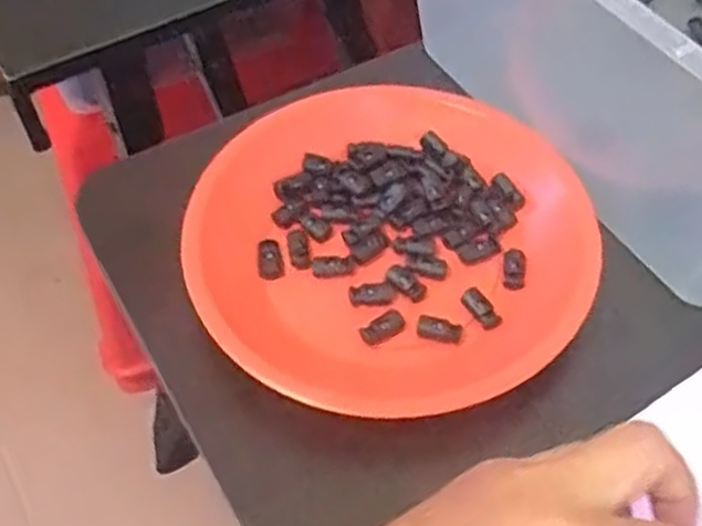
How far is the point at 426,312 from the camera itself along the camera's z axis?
0.387 m

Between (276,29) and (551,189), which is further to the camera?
(276,29)

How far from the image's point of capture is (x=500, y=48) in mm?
479

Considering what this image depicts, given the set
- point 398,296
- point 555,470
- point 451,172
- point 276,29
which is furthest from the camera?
point 276,29

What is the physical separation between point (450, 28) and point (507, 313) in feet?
0.652

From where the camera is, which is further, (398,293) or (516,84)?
(516,84)

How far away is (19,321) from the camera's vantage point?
4.636 feet

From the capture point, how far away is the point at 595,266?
374 mm

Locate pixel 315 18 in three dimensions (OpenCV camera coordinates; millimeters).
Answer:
(-26, -179, 592)

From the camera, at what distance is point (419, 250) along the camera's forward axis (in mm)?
405

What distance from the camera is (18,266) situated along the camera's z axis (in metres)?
1.381

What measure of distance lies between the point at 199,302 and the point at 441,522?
0.149 meters

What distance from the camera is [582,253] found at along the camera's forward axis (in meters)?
0.380

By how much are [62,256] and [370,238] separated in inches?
42.82

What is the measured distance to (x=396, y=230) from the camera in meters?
0.413

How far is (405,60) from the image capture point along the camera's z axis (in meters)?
0.516

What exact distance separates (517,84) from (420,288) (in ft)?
0.534

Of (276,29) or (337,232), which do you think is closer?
(337,232)

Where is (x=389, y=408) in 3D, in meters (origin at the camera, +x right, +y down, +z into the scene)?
(0.016, 0.060, 0.336)

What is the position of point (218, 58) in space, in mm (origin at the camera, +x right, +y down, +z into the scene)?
(-94, -146, 581)

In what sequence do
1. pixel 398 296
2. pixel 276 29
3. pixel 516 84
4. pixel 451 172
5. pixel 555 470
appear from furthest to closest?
1. pixel 276 29
2. pixel 516 84
3. pixel 451 172
4. pixel 398 296
5. pixel 555 470

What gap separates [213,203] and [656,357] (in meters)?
0.235

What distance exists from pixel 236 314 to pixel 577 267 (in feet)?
0.524
